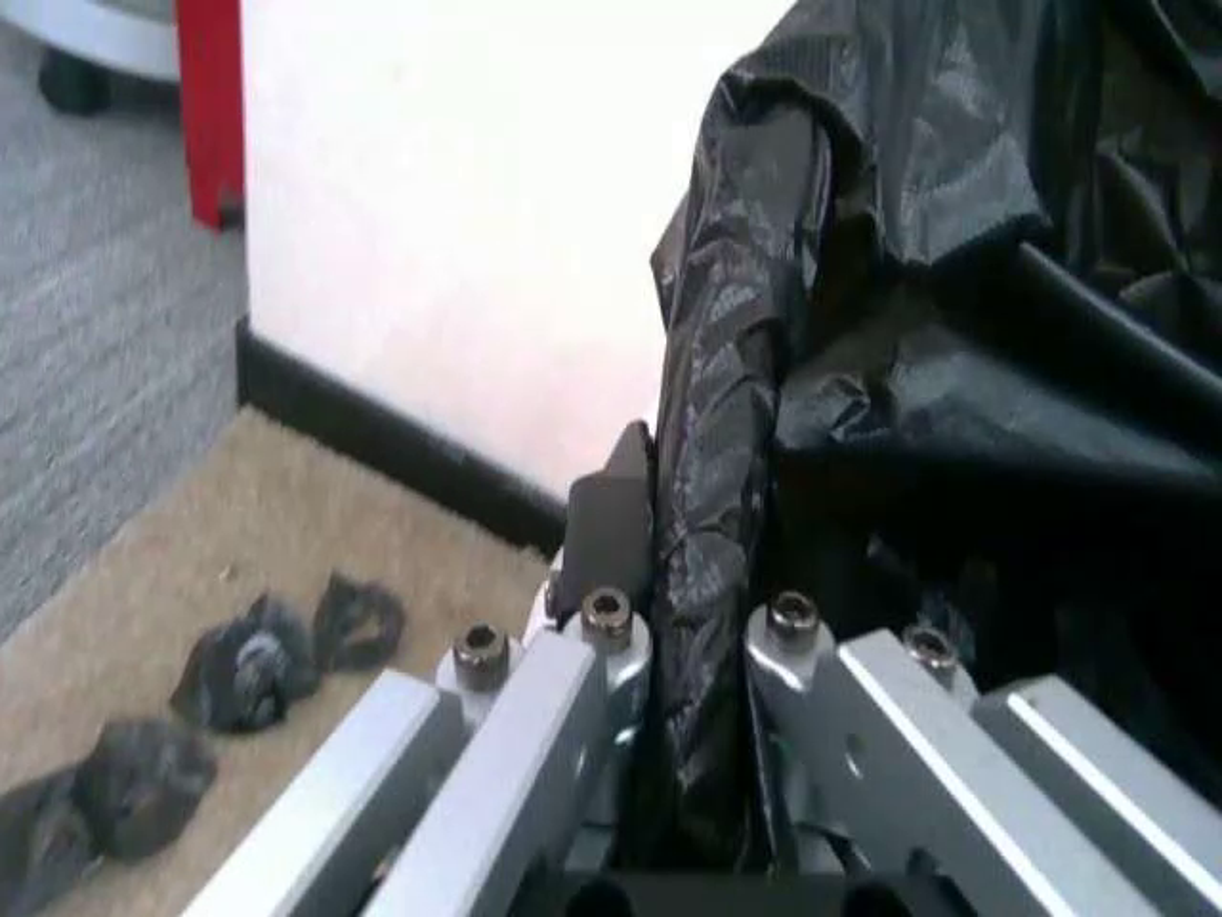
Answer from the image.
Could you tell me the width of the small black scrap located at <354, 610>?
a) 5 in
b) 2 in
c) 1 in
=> b
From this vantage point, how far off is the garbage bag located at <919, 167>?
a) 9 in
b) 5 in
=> b
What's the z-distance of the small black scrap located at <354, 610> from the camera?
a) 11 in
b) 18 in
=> b
